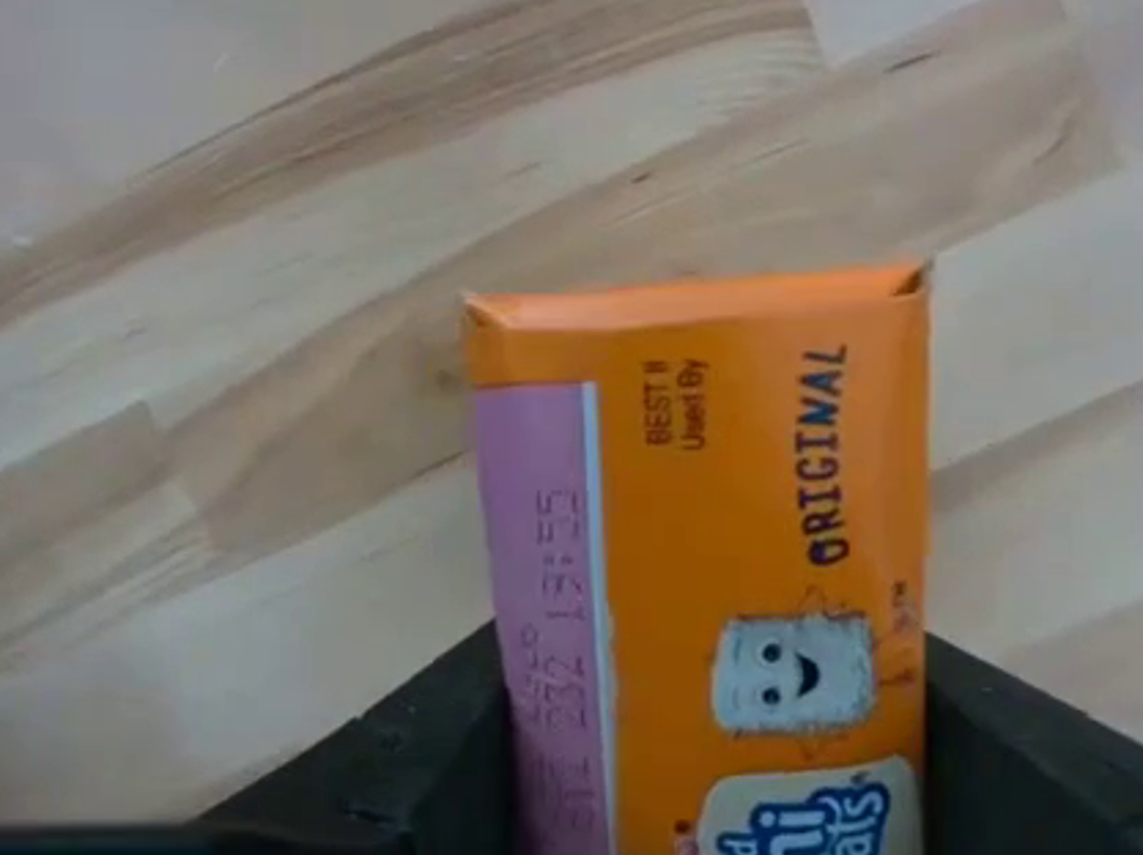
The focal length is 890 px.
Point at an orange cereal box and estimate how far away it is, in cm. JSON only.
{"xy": [703, 406], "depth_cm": 7.3}
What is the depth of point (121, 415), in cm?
20.4
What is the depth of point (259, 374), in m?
0.20
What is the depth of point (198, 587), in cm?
21.0
